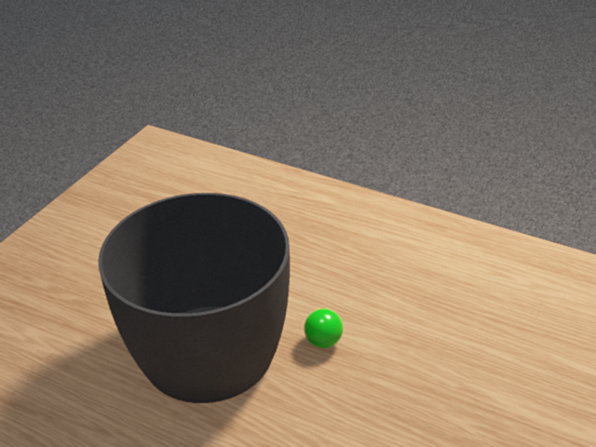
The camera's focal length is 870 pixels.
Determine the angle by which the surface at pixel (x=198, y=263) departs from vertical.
11 degrees
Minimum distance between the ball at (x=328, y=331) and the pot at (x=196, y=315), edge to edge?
0.026 m
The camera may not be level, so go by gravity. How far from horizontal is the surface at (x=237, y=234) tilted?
85 degrees
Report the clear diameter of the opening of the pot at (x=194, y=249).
0.181 m
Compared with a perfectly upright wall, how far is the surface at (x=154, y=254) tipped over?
6 degrees
